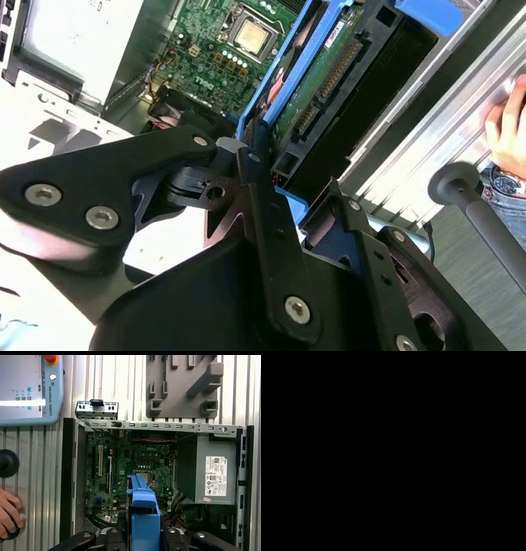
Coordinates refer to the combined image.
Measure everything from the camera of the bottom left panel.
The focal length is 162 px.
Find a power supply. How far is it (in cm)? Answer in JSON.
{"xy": [214, 473], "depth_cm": 31.4}
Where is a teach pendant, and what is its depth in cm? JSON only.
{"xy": [28, 388], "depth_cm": 43.6}
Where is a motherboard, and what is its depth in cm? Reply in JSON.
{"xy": [138, 465], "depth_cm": 44.6}
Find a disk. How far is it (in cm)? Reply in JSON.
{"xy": [142, 511], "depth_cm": 12.2}
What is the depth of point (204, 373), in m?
0.349
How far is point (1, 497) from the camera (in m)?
0.437
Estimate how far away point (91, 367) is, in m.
0.470
